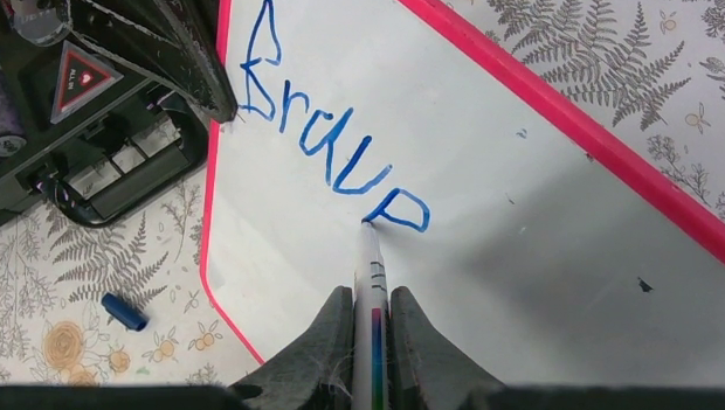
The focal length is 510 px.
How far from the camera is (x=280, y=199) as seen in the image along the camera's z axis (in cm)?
24.8

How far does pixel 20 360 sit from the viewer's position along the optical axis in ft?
1.399

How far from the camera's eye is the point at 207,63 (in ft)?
0.750

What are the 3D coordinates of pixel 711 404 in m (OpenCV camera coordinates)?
(0.023, 0.013, 0.032)

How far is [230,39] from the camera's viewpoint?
8.62 inches

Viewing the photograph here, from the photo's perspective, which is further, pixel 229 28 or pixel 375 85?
pixel 229 28

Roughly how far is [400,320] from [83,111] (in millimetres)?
382

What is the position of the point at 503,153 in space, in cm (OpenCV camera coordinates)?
(4.0, -1.5, 14.4)

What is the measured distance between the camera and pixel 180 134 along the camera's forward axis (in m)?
0.410

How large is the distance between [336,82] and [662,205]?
11.4 cm

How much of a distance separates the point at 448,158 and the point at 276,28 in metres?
0.089

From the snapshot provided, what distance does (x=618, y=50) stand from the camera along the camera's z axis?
36.7 cm

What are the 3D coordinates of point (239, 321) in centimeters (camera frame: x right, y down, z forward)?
(-8.6, 8.2, 34.9)

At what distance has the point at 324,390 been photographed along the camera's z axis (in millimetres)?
75

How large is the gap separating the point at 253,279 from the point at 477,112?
0.202m

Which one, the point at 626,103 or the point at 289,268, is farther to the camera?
the point at 626,103

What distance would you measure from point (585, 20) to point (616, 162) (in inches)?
12.03

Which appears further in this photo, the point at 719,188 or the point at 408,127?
the point at 719,188

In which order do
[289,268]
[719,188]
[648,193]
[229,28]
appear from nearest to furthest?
[648,193] → [229,28] → [289,268] → [719,188]

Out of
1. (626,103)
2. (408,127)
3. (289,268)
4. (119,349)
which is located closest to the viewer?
(408,127)

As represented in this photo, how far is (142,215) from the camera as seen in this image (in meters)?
0.431

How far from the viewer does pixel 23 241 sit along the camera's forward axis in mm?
455

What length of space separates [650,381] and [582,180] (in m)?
0.063
